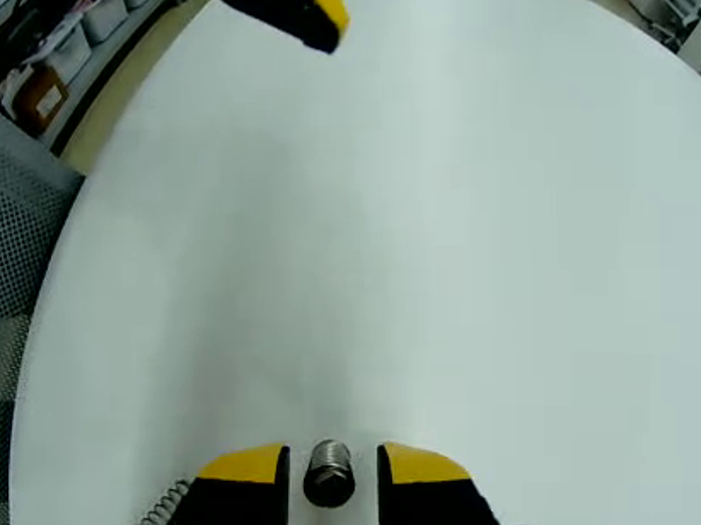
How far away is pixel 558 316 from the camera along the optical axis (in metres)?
0.174

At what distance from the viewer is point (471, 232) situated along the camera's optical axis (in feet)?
0.616

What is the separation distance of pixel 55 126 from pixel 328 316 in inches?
61.50

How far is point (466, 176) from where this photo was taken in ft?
0.662

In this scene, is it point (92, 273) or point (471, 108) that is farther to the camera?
point (471, 108)

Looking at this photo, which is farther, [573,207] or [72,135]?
[72,135]

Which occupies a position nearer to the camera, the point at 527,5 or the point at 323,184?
the point at 323,184

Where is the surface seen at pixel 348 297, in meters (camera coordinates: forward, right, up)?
(0.171, -0.001, -0.017)

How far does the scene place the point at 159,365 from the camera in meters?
0.153

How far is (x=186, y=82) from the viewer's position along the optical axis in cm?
22.3

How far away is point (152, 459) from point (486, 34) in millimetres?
401

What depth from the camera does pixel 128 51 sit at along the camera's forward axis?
1.321 meters

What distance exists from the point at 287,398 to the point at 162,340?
0.069 metres

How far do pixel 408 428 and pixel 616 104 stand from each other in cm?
34.5

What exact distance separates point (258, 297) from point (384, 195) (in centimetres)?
8.6

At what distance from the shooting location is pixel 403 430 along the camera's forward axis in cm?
15.0

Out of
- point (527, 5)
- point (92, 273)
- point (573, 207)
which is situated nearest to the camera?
point (92, 273)

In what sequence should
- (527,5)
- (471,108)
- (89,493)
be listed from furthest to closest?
1. (527,5)
2. (471,108)
3. (89,493)

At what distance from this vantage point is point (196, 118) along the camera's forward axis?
209mm

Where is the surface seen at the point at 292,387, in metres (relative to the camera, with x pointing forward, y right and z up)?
(0.154, -0.026, -0.057)

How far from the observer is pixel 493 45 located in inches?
10.27

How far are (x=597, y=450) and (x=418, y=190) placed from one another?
0.604 ft

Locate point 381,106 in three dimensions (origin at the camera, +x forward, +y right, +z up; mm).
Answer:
(218, 21, 102)
